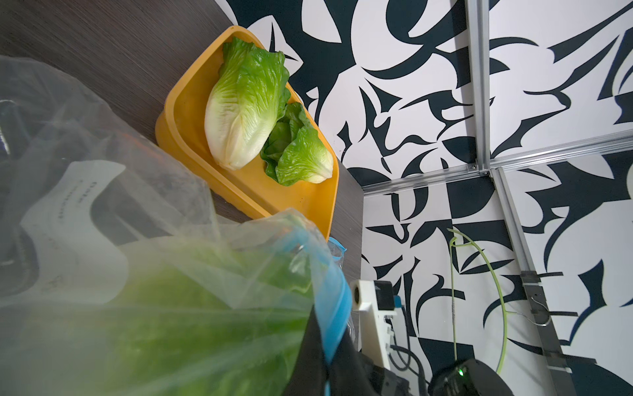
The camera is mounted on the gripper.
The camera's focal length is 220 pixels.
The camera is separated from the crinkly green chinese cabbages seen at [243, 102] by 30.4 centimetres.
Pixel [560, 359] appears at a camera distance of 46.5 centimetres.
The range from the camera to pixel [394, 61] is 48.6 centimetres.
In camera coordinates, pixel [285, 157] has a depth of 38.8 centimetres.
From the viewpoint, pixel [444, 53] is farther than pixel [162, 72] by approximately 16.0 centimetres.
